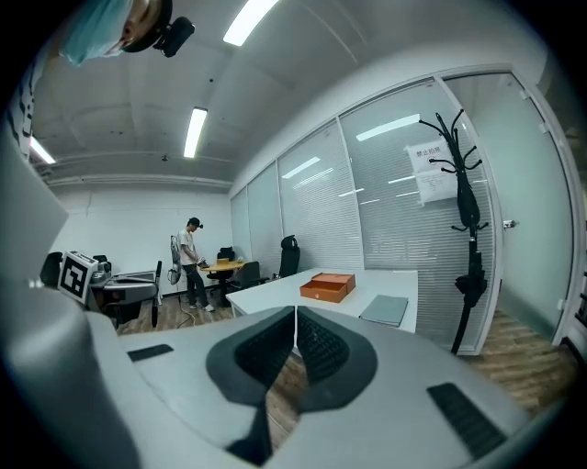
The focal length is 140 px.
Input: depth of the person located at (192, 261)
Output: The person located at (192, 261) sits about 1.97 metres away.
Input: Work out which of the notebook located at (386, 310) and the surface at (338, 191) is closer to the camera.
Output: That would be the notebook located at (386, 310).
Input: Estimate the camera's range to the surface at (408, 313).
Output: Estimated at 0.39 metres.
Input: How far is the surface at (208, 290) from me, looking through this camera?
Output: 3.16 metres from the camera.
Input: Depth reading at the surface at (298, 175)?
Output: I'd estimate 1.74 metres.
